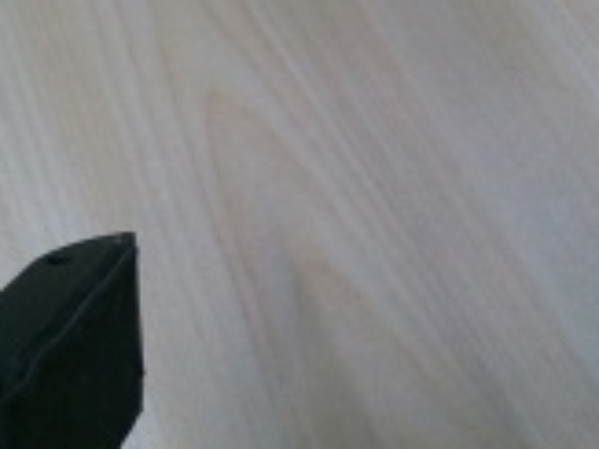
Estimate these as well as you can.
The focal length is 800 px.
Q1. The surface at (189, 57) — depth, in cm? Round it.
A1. 18

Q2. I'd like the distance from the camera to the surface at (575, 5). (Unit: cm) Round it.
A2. 17

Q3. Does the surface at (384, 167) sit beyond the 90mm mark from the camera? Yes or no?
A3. Yes.

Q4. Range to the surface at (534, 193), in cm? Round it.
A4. 16

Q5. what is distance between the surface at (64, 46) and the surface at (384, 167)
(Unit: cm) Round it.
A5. 8

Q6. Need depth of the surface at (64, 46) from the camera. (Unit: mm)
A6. 181

